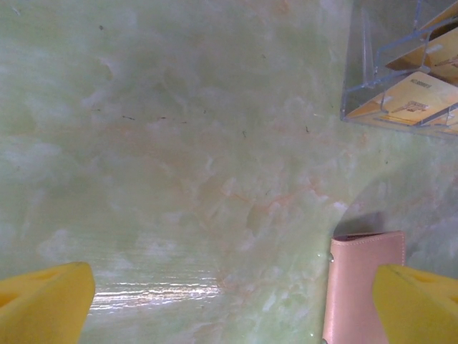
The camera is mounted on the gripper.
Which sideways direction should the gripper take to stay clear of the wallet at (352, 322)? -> left
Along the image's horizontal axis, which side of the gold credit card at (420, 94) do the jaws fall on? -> left
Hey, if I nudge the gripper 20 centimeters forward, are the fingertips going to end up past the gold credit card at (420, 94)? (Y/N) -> Y
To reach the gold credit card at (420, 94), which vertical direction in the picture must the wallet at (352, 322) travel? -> up
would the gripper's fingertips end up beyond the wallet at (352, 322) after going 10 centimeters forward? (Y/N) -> Y
